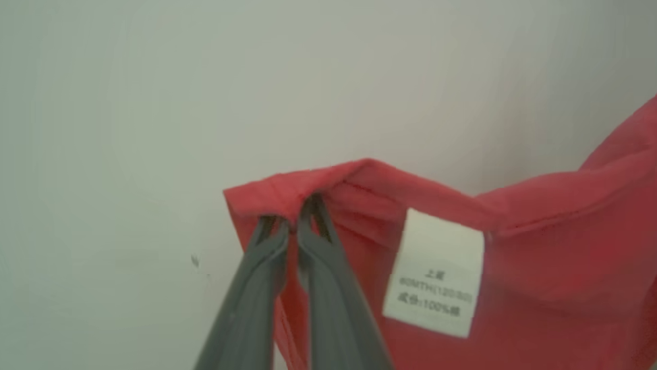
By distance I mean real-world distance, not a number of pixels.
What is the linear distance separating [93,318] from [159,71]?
6.73 inches

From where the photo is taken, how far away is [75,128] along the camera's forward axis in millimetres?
176

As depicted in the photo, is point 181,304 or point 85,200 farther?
point 181,304

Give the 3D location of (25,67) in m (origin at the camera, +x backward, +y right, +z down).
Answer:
(-0.177, -0.187, -0.073)

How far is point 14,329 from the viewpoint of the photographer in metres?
0.172

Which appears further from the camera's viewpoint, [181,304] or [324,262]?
[181,304]

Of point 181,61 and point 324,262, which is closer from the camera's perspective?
point 324,262

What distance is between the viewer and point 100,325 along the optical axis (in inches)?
7.82

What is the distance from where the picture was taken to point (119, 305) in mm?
203

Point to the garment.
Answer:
(564, 267)

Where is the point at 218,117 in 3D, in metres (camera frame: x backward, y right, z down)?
(-0.228, -0.079, -0.048)

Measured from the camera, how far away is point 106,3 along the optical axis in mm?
203

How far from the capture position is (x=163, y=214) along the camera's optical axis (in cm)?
21.0

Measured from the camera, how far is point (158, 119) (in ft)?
0.658

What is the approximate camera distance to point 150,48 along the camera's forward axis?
20.7 cm

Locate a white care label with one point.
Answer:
(434,273)

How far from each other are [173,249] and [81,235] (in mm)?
57

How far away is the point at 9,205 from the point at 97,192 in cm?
4.7

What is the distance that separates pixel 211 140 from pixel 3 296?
0.519 feet
